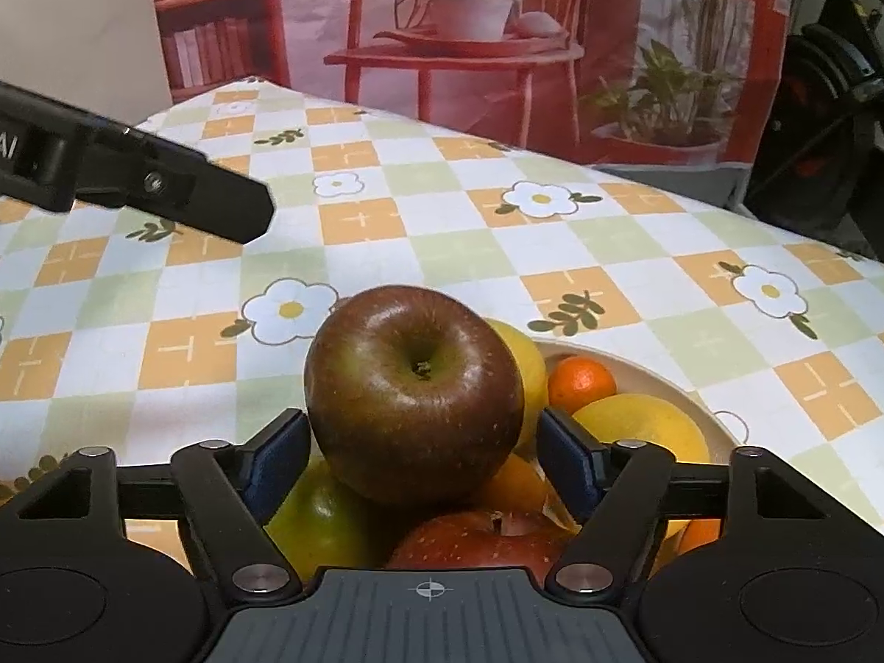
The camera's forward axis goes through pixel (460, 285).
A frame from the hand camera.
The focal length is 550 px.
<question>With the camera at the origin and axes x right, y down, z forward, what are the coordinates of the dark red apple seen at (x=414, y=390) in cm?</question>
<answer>(-0.2, 2.3, 12.3)</answer>
